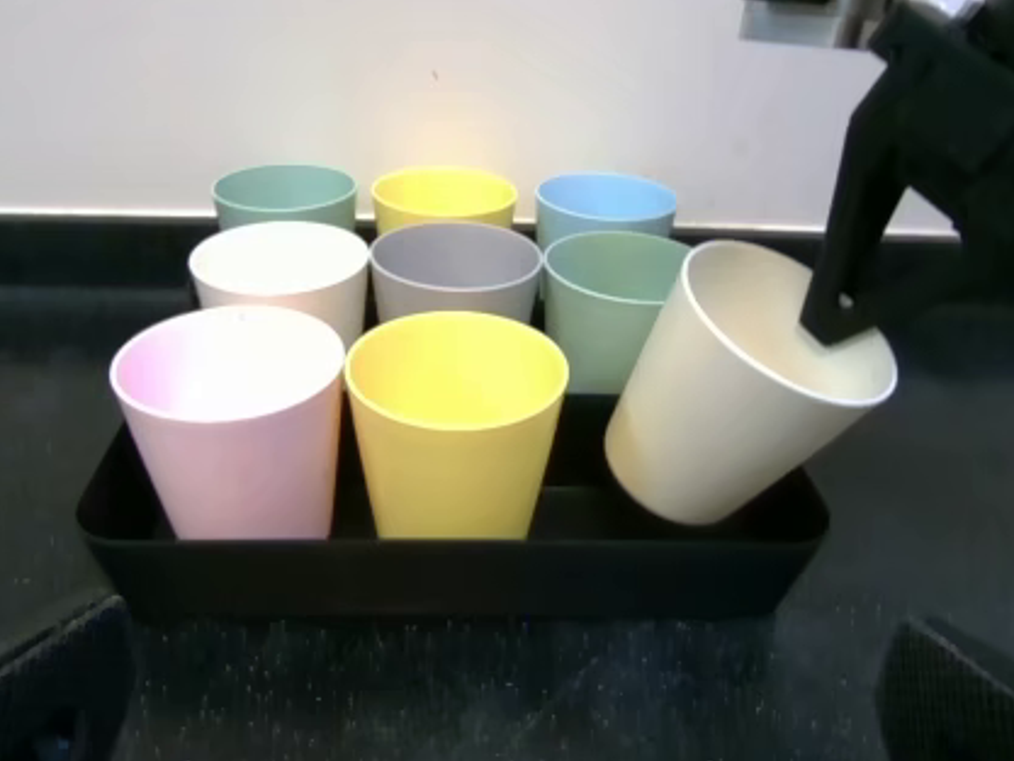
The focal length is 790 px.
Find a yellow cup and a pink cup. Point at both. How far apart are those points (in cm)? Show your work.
Yellow cup: pixel (458, 373), depth ≈ 29.6 cm
Pink cup: pixel (224, 375), depth ≈ 28.6 cm
Difference in the image plane ≈ 8.5 cm
Depth difference = 29.6 - 28.6 = 1.0 cm
Total distance = sqrt(difference in the image plane^2 + depth difference^2) = sqrt(8.5^2 + 1.0^2) = 8.6 cm
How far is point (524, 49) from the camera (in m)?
0.428
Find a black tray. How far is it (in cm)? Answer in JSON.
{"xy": [609, 562], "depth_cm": 26.2}
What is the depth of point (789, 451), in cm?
24.1
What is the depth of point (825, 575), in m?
0.311
